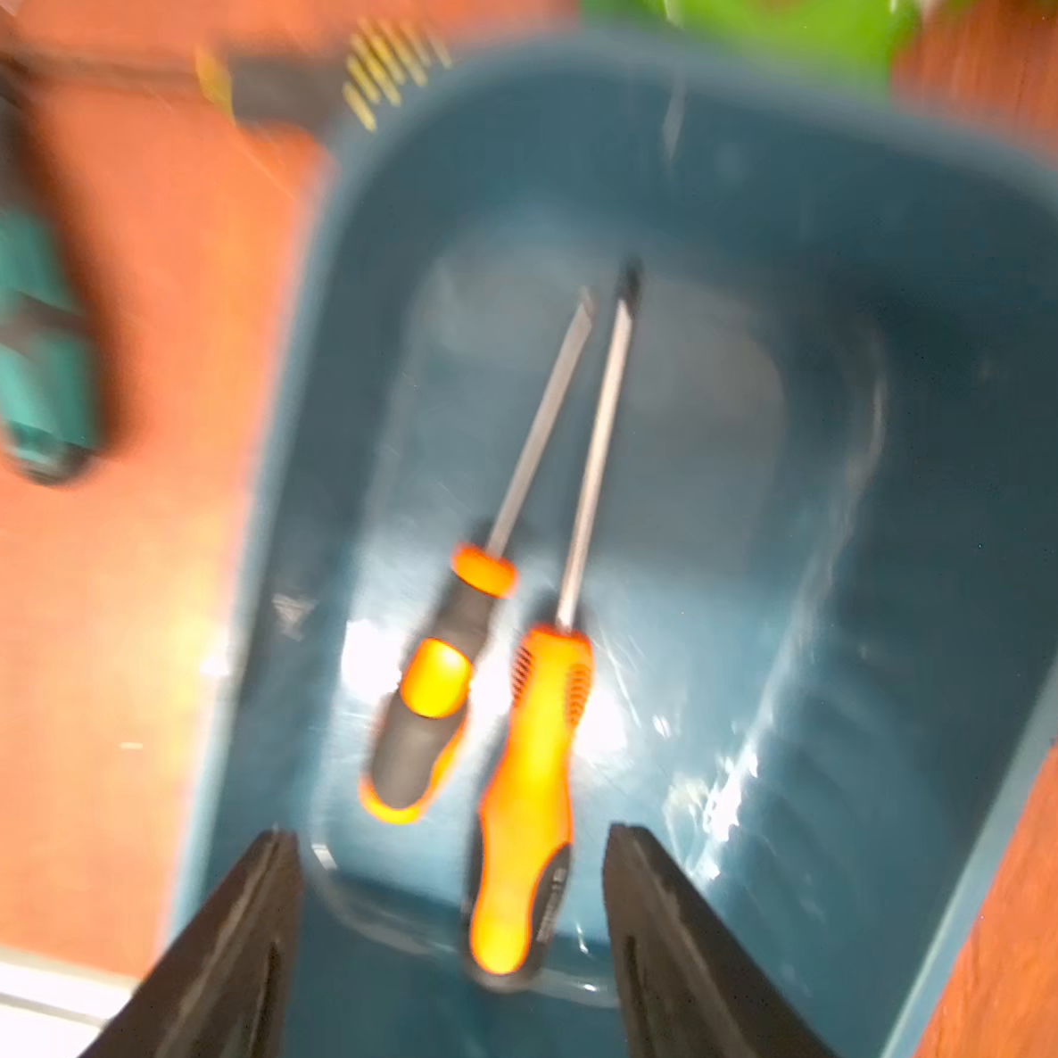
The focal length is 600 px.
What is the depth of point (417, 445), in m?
0.18
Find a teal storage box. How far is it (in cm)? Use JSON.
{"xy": [1001, 519], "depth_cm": 13.0}
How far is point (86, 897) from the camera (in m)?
0.22
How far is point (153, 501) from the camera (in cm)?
19.3
